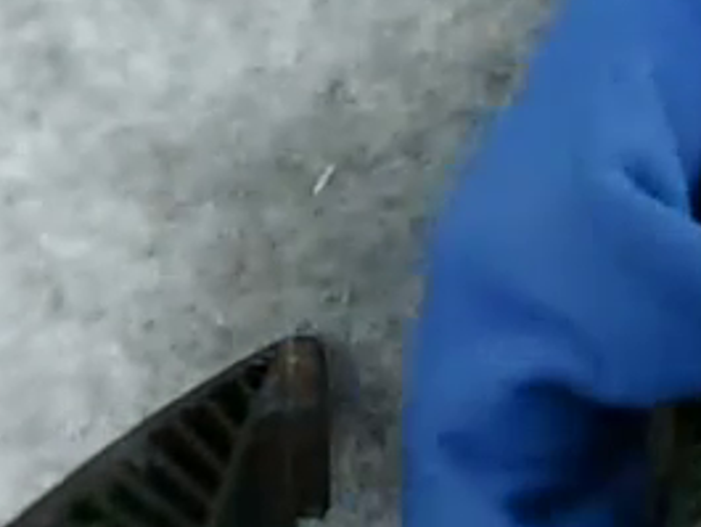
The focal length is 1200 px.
Does the camera see pixel (x=165, y=316) at a greater distance than pixel (x=617, y=316)?

yes

Does the camera see pixel (x=646, y=274) at a greater distance than pixel (x=411, y=62)?

no

Depth estimate for pixel (x=308, y=46), please. Measure in inches. Number only.

5.2

